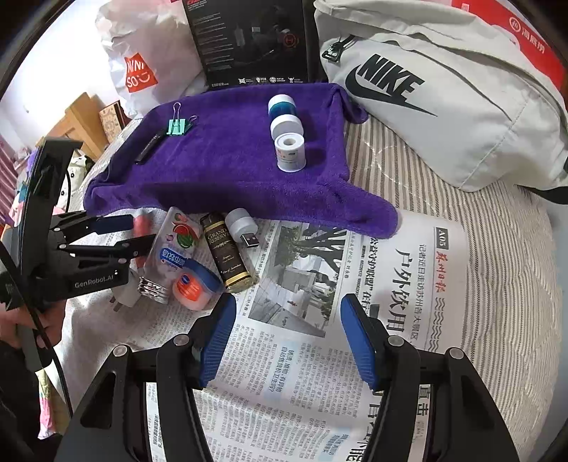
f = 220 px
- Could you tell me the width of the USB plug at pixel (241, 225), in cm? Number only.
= 2.3
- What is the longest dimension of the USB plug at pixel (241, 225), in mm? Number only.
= 37
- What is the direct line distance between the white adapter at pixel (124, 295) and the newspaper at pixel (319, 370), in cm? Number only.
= 17.6
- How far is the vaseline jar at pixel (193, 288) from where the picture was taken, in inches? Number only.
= 6.1
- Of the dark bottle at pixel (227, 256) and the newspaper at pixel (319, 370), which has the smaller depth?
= newspaper
